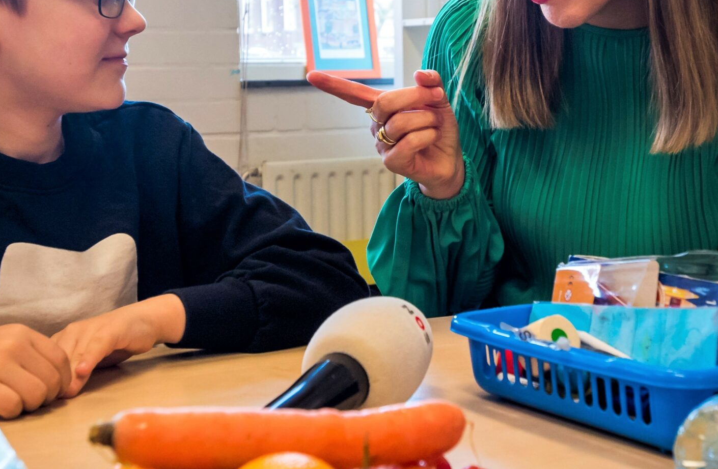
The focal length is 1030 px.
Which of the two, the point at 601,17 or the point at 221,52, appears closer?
the point at 601,17

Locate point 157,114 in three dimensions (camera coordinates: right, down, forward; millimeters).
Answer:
(-261, -155, 1314)

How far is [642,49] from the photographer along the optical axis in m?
1.35

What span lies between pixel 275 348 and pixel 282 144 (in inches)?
77.0

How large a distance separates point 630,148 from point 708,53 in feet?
0.54

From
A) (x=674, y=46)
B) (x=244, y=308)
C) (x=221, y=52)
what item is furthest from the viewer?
(x=221, y=52)

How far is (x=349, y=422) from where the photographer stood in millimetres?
534

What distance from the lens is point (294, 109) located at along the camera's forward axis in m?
2.98

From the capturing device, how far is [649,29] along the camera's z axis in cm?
130

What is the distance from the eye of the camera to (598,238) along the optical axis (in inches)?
53.1

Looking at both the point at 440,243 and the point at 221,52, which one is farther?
the point at 221,52

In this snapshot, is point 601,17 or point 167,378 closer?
point 167,378

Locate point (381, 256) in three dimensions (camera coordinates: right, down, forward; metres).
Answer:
(0.03, 0.03, 1.36)

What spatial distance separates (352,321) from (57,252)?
0.51 metres

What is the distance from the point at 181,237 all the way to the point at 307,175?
1702mm

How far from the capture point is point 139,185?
1.26m

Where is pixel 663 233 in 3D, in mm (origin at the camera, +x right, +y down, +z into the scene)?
(386, -2, 1331)

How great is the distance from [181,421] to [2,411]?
0.36 m

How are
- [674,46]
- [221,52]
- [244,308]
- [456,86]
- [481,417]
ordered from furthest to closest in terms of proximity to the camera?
1. [221,52]
2. [456,86]
3. [674,46]
4. [244,308]
5. [481,417]

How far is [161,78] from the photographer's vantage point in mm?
2670

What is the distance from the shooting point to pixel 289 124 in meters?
2.98

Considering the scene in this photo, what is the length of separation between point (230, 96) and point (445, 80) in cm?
137

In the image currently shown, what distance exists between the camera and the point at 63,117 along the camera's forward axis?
1.23 m
